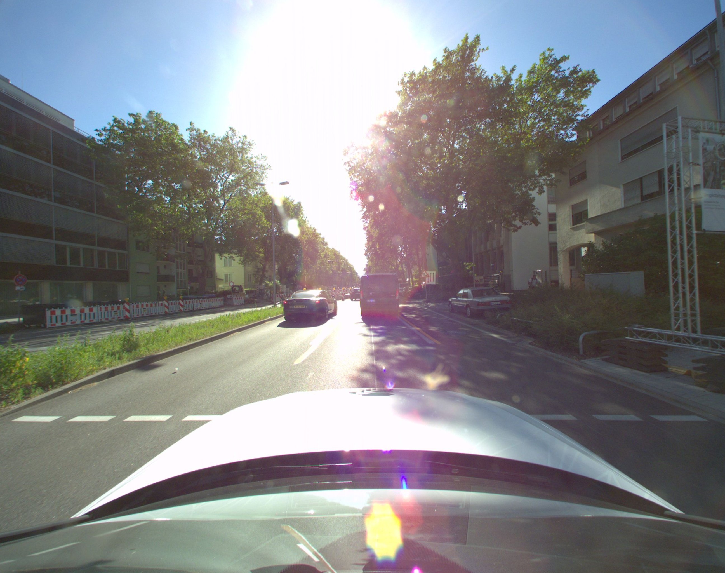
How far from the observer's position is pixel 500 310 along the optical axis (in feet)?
37.1

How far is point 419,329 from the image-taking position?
964 centimetres

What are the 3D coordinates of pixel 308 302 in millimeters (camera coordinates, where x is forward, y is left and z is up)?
(11667, 2518, -751)

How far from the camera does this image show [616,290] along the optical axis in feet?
29.6

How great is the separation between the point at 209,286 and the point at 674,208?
2130 inches

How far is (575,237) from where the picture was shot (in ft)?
71.3

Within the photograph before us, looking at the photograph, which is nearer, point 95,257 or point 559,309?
point 559,309

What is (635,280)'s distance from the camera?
9775 millimetres

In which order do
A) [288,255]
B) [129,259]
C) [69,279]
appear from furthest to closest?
[288,255]
[129,259]
[69,279]

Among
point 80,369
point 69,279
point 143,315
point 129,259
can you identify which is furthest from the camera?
point 129,259

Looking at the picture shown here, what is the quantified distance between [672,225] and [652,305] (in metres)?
3.79

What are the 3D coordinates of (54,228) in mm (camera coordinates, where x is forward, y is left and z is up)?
(23587, 27245, 4807)

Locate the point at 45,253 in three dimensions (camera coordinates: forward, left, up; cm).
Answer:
(2294, 2725, 266)

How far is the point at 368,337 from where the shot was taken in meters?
8.37

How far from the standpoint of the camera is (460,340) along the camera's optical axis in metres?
7.56

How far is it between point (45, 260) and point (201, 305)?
12.2 metres

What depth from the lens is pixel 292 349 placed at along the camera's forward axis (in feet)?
22.4

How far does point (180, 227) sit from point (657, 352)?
32.7 m

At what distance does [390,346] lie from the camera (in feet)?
23.0

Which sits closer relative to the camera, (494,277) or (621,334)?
(621,334)

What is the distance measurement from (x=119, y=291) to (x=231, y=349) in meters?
34.0

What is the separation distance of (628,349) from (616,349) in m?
0.22
